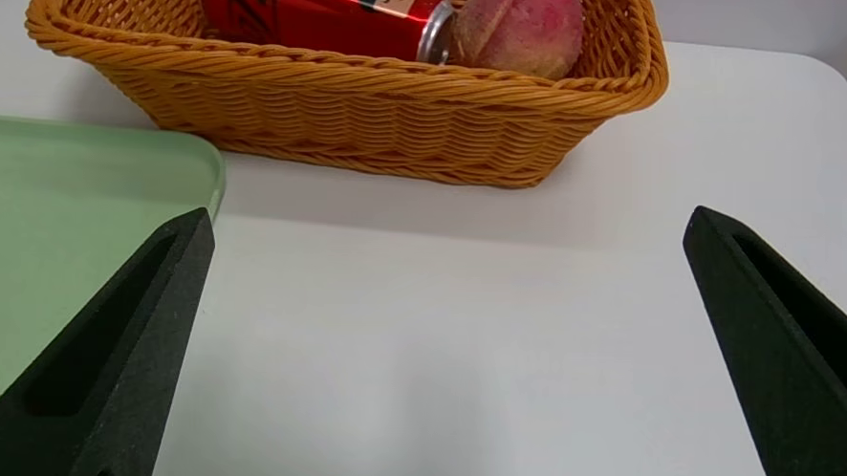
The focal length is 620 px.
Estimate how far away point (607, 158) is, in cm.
38.4
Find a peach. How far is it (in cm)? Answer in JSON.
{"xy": [517, 29], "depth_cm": 32.6}
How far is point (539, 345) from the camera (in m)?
0.290
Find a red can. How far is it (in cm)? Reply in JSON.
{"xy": [288, 0], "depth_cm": 36.1}
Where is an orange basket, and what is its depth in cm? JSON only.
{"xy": [453, 124], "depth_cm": 30.3}
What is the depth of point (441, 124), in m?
0.304
